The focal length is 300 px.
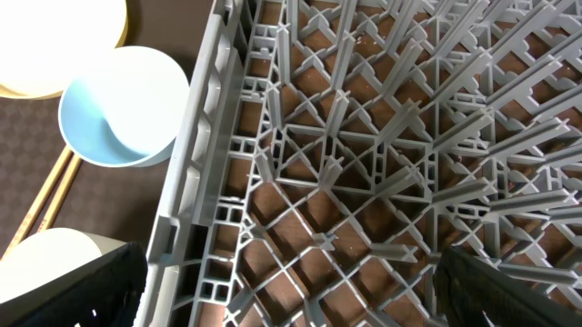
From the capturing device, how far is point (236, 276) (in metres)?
0.260

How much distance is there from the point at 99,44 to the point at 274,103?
9.31 inches

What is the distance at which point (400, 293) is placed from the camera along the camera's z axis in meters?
0.256

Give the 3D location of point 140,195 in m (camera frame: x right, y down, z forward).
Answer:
(-0.145, 0.033, 0.289)

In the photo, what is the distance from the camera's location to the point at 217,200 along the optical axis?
10.82 inches

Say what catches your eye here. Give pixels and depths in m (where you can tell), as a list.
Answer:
- blue bowl (123, 104): 0.304 m
- rack wall (196, 155)

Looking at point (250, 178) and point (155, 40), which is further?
point (155, 40)

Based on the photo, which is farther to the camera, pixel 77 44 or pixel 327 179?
pixel 77 44

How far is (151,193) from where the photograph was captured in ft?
0.949

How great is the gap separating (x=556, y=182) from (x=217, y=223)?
1.065 feet

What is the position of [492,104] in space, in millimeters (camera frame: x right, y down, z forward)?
(206, -59, 295)

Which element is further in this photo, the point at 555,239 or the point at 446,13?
the point at 446,13

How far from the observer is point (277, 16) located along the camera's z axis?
1.128 feet

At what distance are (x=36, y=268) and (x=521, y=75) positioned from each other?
0.403 meters

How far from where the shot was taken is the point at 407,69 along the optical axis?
0.259 meters

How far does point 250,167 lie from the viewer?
296 mm

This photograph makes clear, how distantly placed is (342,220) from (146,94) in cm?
23.6

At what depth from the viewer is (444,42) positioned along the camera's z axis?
0.306 meters
